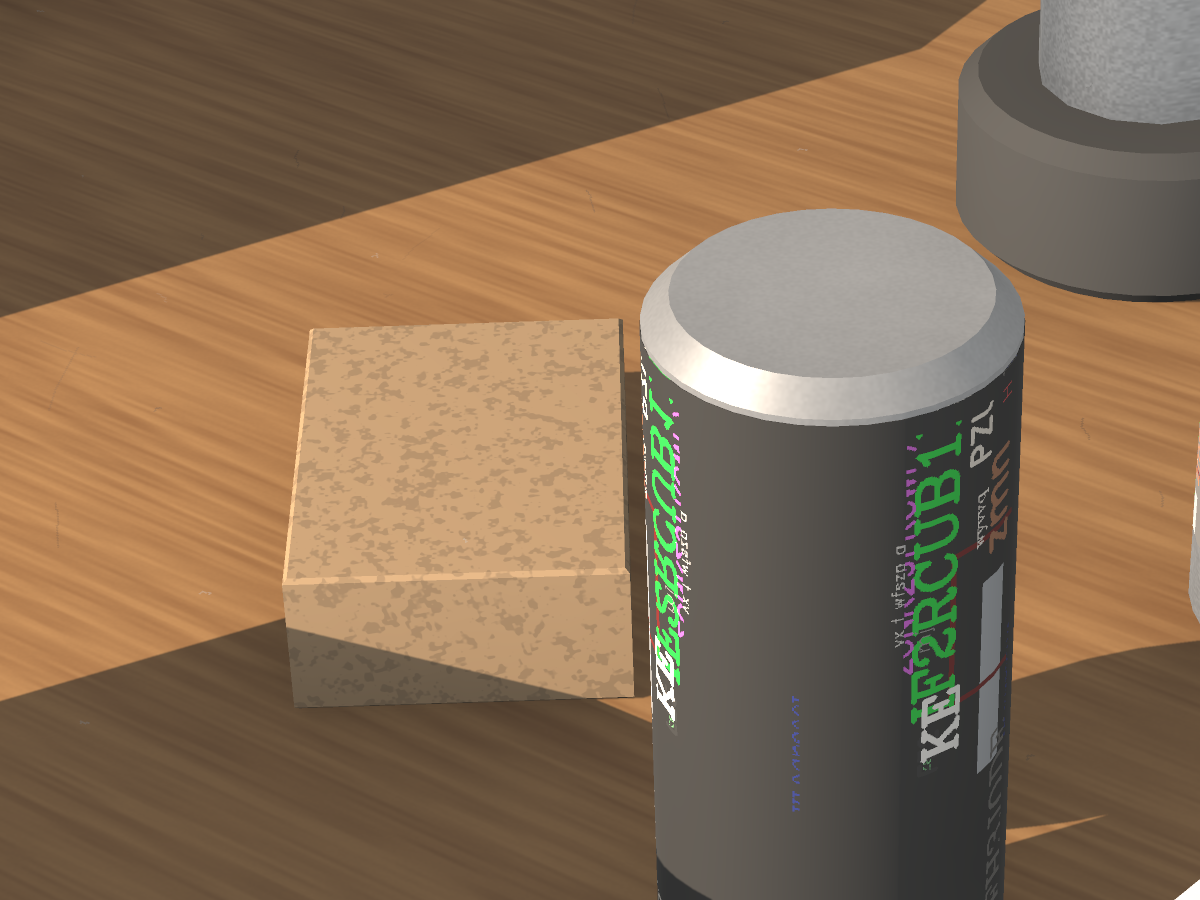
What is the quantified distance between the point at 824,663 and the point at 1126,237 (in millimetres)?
258

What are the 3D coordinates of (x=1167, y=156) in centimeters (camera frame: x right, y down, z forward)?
(11.4, -5.9, 72.6)

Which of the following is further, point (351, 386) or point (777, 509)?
point (351, 386)

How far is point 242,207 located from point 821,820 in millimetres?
317

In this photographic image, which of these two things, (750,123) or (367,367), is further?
(750,123)

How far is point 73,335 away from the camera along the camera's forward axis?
0.749m

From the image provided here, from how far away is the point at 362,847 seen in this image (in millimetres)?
608

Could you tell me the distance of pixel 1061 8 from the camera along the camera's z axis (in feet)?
2.415

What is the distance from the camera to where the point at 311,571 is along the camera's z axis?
0.626m

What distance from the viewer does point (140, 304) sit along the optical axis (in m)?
0.758

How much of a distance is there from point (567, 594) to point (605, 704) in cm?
2.4

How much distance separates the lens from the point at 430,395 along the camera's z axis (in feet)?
2.205

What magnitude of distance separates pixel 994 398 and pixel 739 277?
0.040 meters

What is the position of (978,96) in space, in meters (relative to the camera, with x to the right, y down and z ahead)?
(0.079, -0.074, 0.751)

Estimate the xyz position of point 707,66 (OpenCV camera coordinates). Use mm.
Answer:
(25, -89, 839)

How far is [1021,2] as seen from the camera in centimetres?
86.1

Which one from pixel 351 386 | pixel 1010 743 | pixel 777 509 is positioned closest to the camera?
pixel 777 509

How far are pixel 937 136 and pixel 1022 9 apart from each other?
66mm

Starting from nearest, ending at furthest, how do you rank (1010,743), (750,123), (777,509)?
(777,509)
(1010,743)
(750,123)

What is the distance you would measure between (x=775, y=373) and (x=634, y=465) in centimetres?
22.4

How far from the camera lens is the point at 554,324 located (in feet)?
2.269

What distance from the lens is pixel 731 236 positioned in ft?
1.667

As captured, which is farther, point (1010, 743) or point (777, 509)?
point (1010, 743)
